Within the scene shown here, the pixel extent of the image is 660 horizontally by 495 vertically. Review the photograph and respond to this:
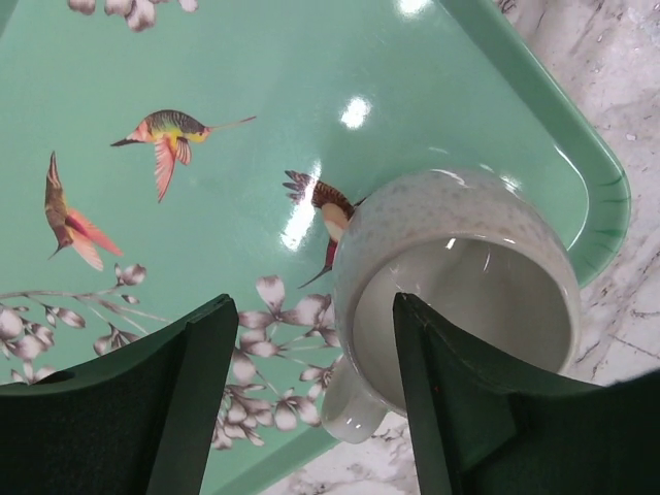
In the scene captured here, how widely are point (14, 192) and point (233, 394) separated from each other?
0.608 feet

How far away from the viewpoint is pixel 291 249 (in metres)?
0.23

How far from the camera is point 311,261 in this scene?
229 millimetres

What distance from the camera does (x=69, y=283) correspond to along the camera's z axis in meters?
0.26

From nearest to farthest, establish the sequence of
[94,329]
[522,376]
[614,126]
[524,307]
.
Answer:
[522,376], [524,307], [614,126], [94,329]

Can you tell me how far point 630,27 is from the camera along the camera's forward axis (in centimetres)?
17.1

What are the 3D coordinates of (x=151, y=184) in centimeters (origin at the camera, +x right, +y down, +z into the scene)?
(-10.3, -3.9, 22.6)

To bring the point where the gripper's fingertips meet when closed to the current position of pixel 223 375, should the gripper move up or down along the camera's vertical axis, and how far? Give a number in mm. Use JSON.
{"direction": "down", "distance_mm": 22}

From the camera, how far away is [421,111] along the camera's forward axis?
192mm

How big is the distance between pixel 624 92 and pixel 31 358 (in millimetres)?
397

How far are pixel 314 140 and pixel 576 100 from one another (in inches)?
4.89

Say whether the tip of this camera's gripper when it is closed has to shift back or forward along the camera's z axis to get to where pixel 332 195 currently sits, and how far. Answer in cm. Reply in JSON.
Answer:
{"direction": "forward", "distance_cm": 6.4}

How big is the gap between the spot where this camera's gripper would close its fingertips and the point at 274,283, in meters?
0.09

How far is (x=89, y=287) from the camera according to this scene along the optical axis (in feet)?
0.85

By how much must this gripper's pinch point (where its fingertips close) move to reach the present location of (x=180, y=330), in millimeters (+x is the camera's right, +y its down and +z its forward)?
(-32, 1, -46)

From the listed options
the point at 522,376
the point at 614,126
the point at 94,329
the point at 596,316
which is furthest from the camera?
the point at 94,329

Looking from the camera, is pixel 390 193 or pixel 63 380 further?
pixel 390 193

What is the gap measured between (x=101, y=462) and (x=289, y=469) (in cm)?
24.1

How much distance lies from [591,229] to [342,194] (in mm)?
124

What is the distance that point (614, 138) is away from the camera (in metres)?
0.19

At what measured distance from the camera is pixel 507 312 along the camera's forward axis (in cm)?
16.9

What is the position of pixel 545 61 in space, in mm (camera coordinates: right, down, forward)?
(95, -86, 180)

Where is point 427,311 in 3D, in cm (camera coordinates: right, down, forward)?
(2.8, 1.8, 12.1)

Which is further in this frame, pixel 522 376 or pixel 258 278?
pixel 258 278

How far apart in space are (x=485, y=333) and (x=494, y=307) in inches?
0.51

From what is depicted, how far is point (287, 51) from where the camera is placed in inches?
7.53

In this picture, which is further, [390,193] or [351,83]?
[351,83]
